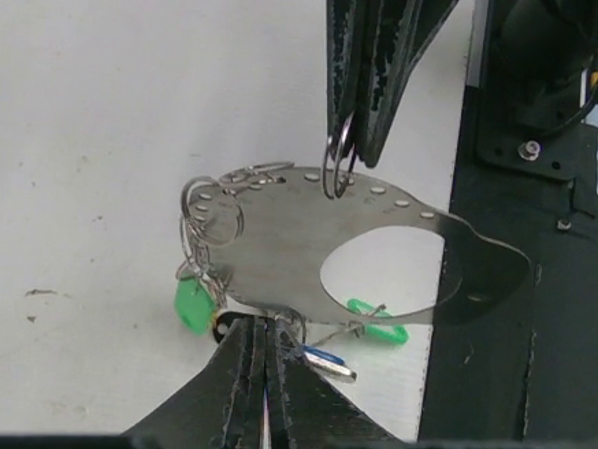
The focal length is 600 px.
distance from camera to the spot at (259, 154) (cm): 38.9
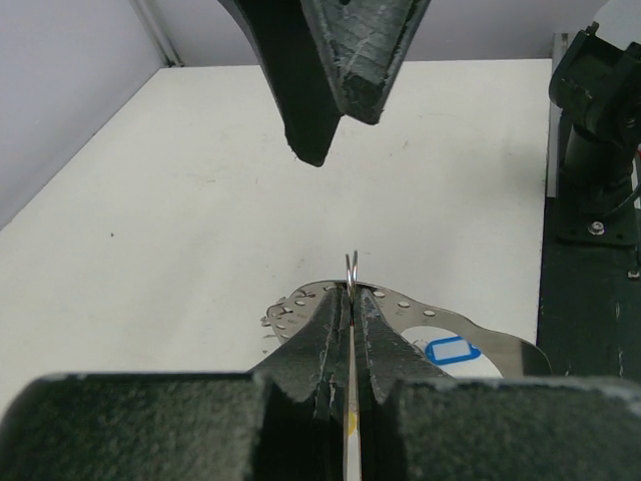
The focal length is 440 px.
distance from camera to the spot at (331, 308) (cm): 11.9
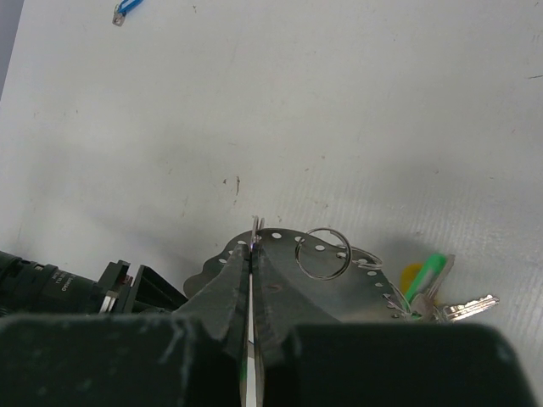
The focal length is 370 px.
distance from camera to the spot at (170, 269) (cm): 36.8
